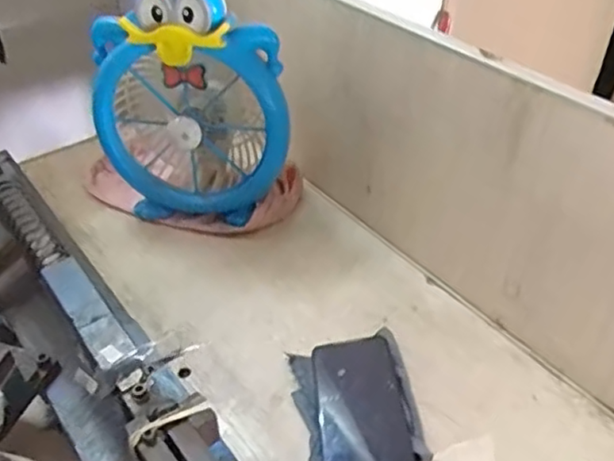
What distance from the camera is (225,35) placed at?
667mm

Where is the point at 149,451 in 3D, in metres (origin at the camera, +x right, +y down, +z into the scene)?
(-0.098, 0.137, 0.392)

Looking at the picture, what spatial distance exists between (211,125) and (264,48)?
148 millimetres

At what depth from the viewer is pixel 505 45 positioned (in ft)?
6.421

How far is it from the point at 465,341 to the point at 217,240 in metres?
0.323

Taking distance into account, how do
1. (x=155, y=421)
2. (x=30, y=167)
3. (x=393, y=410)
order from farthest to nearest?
(x=30, y=167), (x=393, y=410), (x=155, y=421)

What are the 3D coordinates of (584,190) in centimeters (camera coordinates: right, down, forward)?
(23.4, -3.3, 53.5)

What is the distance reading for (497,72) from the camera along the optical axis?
563mm

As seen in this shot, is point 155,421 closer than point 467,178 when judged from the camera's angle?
Yes

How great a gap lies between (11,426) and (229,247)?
0.325 meters

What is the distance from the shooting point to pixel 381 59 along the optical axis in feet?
2.192

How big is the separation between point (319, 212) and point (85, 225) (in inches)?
11.73

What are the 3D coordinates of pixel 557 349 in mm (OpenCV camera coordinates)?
(250, 119, 631)

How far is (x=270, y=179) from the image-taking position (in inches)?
30.83

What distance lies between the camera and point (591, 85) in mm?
2311

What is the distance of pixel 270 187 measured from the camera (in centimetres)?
79.8

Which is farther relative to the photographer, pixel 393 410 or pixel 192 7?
pixel 192 7

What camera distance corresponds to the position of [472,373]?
2.092 ft

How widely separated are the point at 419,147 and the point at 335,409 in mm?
297

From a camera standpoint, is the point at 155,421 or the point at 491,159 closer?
the point at 155,421

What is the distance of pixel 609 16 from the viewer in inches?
83.92

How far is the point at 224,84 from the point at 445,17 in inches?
45.44

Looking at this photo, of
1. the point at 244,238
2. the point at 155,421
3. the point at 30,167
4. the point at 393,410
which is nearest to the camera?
the point at 155,421
